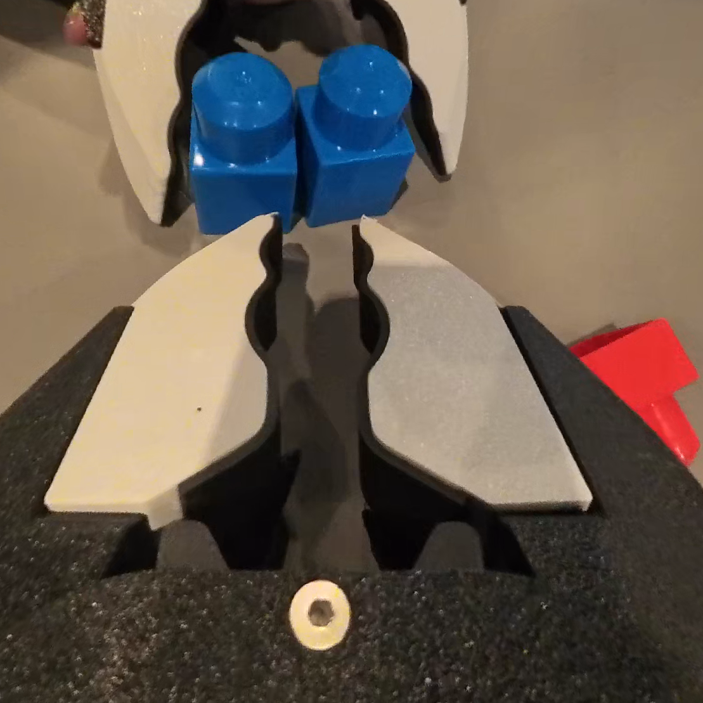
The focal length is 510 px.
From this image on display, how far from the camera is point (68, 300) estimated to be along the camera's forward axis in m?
0.16

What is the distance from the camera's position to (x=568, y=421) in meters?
0.08

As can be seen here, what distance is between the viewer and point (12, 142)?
16.6 centimetres

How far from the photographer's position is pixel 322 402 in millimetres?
164

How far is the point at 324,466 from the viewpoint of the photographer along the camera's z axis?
6.28 inches

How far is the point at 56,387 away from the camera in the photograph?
0.251 ft

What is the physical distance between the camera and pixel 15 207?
0.16 meters

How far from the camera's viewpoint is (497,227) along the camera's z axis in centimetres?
19.3

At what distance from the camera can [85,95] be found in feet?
0.58
